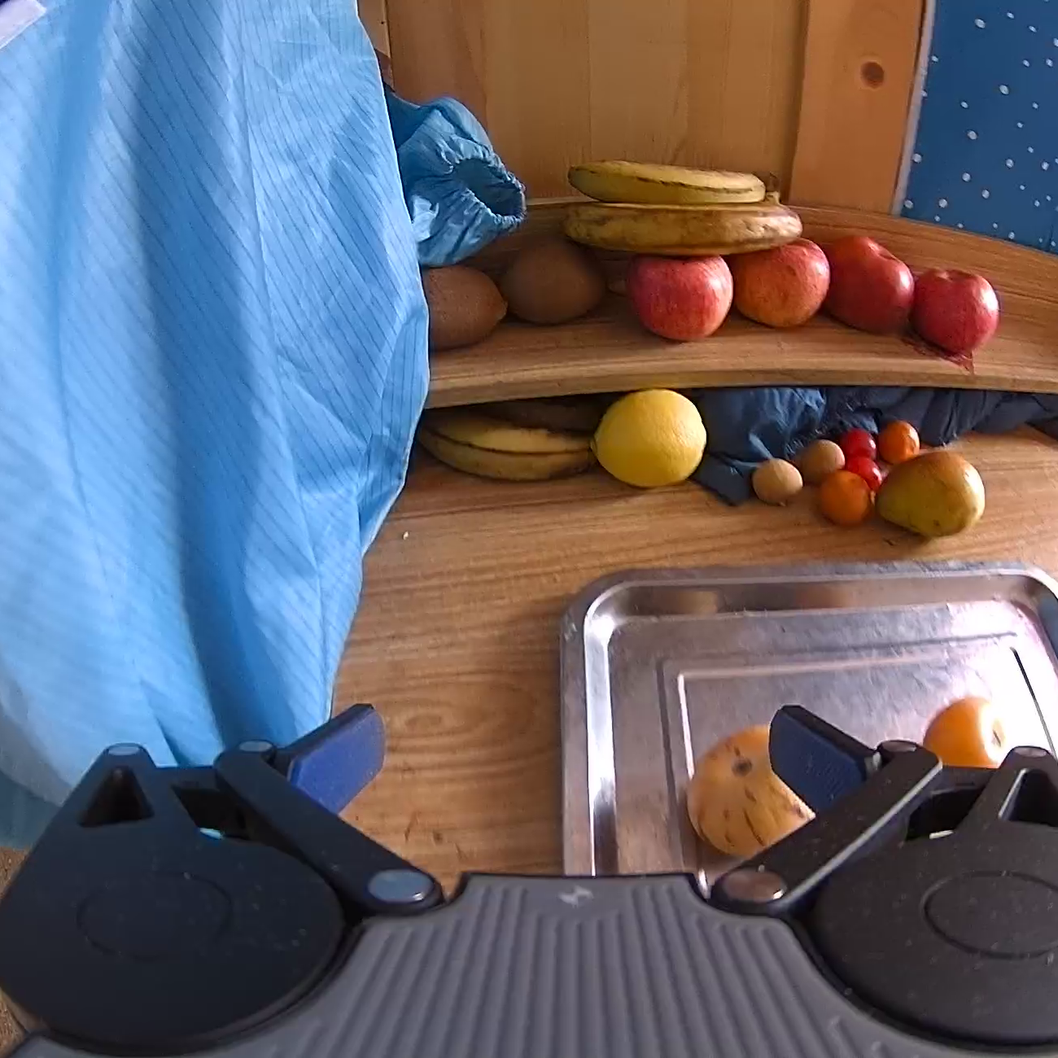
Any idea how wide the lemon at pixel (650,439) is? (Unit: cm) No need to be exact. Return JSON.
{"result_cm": 6}
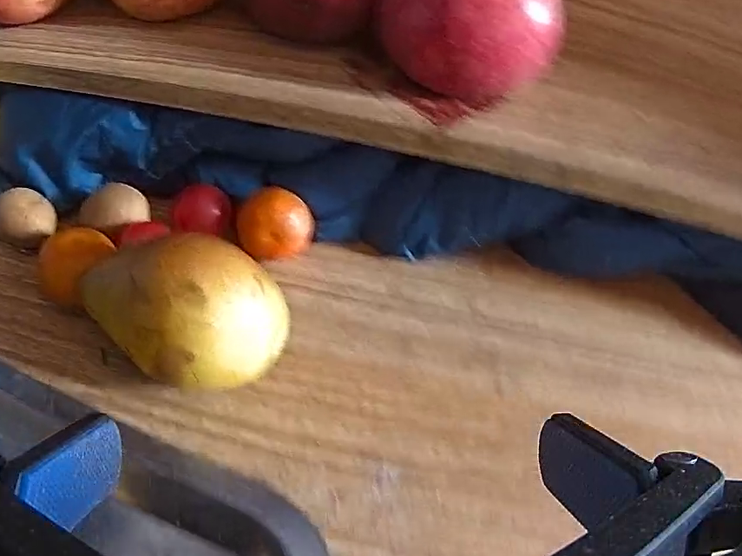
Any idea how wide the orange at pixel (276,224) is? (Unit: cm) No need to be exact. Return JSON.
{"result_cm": 3}
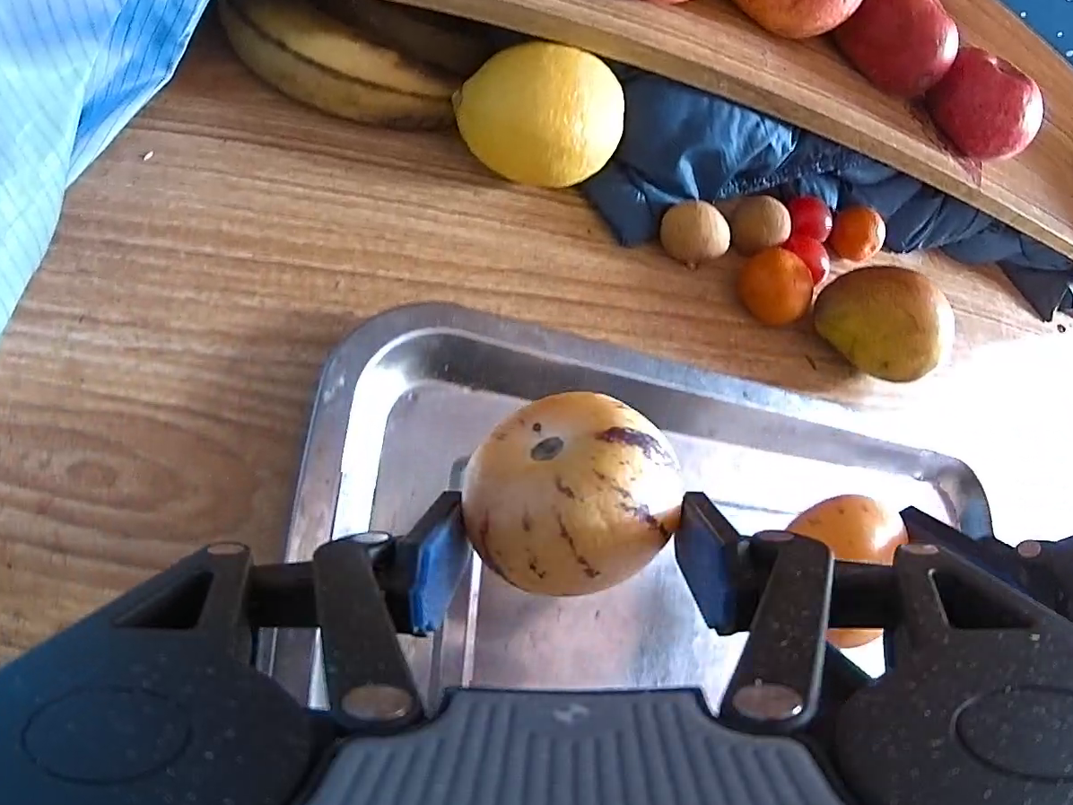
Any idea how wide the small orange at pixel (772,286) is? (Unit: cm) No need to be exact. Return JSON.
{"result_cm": 3}
